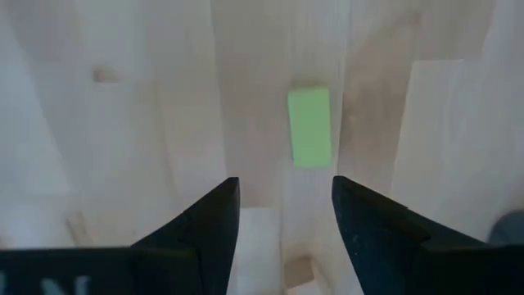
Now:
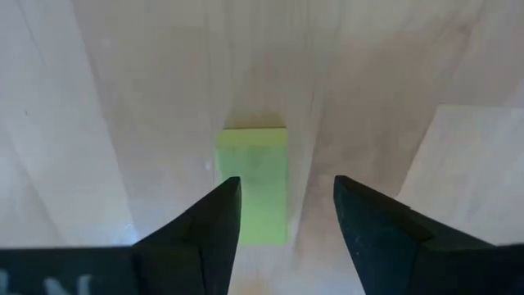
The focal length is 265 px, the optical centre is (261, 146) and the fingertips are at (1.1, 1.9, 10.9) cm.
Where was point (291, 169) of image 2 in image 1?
[330, 114]
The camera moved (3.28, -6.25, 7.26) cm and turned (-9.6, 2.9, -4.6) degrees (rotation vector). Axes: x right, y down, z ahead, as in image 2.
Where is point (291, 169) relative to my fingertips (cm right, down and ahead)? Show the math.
Match in image 1: (330, 114)
Lens distortion: small
Without the rotation = (330, 114) rotated by (9.6, -2.9, 4.6) degrees = (322, 74)
Disparity in y = 74 - 169 = -95 px
Pixels from centre = 74 - 146 = -72 px
Depth = (focal length * move down - pixels from centre * move ahead) / disparity = (265 * (-6.25) - (-72) * 7.26) / (-95) = (-1656.25 - (-522.72)) / (-95) = -1133.53 / (-95) = 11.9 cm
Right of the camera = (x - centre x) * depth / focal length = (291 - 261) * 11.9 / 265 = 1.3 cm
Down from the camera = (y - centre y) * depth / focal length = (169 - 146) * 11.9 / 265 = 1.0 cm
Offset = (right, down, depth) - fingertips = (1.3, 1.0, 11.9) - (1.1, 1.9, 10.9) = (0.2, -0.9, 1.0) cm
Between the fingers? maybe
